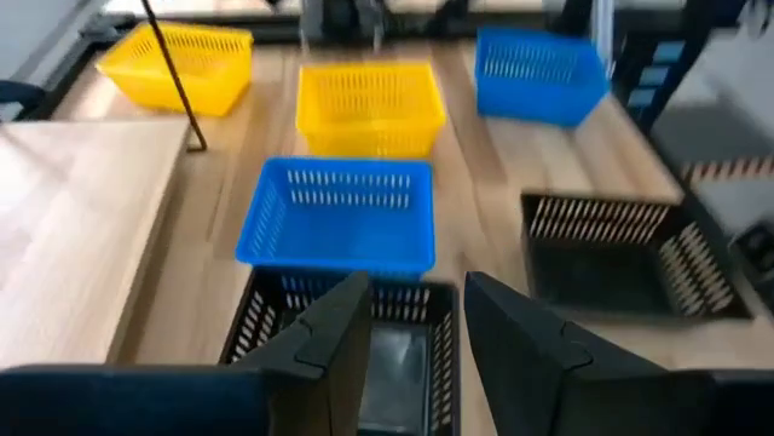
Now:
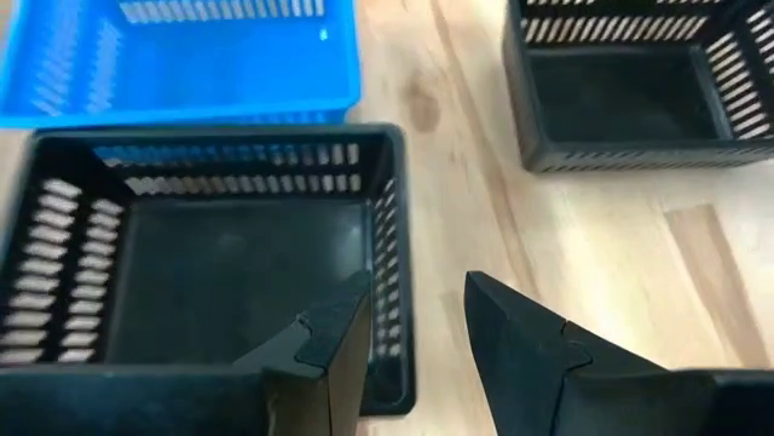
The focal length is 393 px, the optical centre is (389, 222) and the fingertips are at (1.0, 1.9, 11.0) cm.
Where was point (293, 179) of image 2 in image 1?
[385, 308]
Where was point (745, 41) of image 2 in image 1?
[681, 246]
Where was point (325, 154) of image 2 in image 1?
[410, 294]
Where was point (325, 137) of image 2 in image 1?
[410, 285]
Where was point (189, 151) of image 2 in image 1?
[329, 285]
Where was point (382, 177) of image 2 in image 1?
[442, 312]
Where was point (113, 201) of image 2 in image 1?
[273, 309]
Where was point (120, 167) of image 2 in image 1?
[290, 290]
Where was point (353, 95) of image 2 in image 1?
[430, 263]
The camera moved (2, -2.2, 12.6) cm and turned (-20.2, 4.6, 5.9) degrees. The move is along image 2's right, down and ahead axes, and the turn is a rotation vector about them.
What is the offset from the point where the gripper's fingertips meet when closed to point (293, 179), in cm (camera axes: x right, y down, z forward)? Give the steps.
Same point in image 1: (385, 308)
Lens distortion: small
Without the rotation = (385, 308) rotated by (20.2, -4.6, -5.9) degrees = (355, 170)
Shift in x = 355 - 293 = 62 px
Pixels from centre = 355 - 389 = -34 px
Depth = (focal length × move right - pixels from centre × move ahead) / shift = (393 × 2 - (-34) × 12.6) / 62 = (786 - (-428.4)) / 62 = 1214.4 / 62 = 19.6 cm
Right of the camera = (x - centre x) × depth / focal length = (293 - 389) × 19.6 / 393 = -4.8 cm
Down from the camera = (y - centre y) × depth / focal length = (179 - 222) × 19.6 / 393 = -2.1 cm
From the fingertips = (right, down, depth) - fingertips = (-4.8, -2.1, 19.6) - (1.0, 1.9, 11.0) = (-5.8, -4.0, 8.6) cm
Would closing now pinch that exact spot? no
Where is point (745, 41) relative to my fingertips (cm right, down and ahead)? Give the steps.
Same point in image 1: (681, 246)
Lens distortion: small
Without the rotation = (681, 246) rotated by (20.2, -4.6, -5.9) degrees = (642, 77)
Shift in x = 642 - 745 = -103 px
Pixels from centre = 642 - 389 = 253 px
Depth = (focal length × move right - pixels from centre × move ahead) / shift = (393 × 2 - 253 × 12.6) / (-103) = (786 - 3187.8) / (-103) = -2401.8 / (-103) = 23.3 cm
Right of the camera ≈ 21.3 cm
Down from the camera ≈ -10.8 cm
From the fingertips = (right, down, depth) - fingertips = (21.3, -10.8, 23.3) - (1.0, 1.9, 11.0) = (20.3, -12.7, 12.3) cm
Would closing now pinch that exact spot? no
